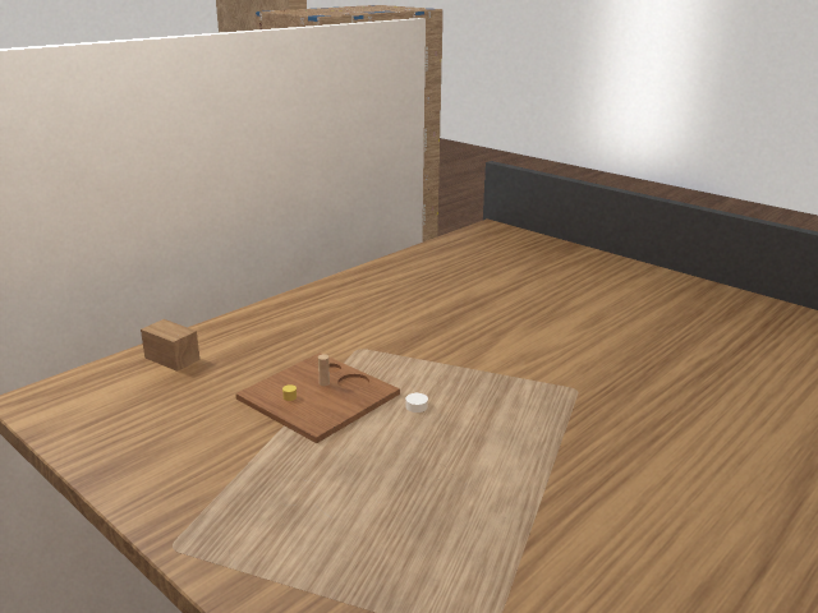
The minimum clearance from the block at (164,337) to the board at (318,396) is 11.9 cm.
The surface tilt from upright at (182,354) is 1 degree.
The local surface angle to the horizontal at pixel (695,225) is 90 degrees.
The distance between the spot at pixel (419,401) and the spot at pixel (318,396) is 13.0 cm.
